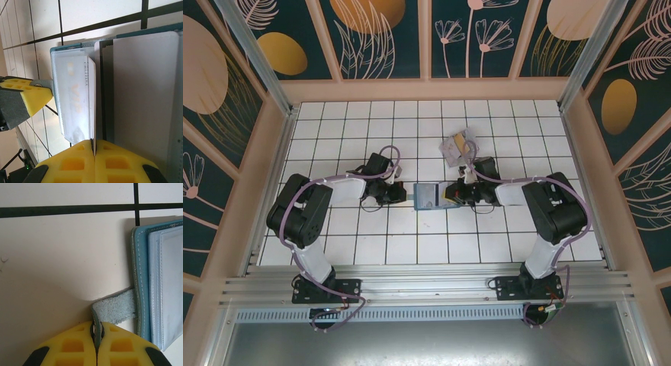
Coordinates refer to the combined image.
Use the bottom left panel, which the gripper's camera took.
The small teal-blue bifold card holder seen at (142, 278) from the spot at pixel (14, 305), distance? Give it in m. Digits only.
0.073
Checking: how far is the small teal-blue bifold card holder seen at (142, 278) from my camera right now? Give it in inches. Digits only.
3.7
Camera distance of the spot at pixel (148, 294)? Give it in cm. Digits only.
10.0
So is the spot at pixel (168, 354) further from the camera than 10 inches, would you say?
No
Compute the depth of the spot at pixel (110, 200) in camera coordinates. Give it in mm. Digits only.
85
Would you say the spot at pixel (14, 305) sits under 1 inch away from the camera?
No
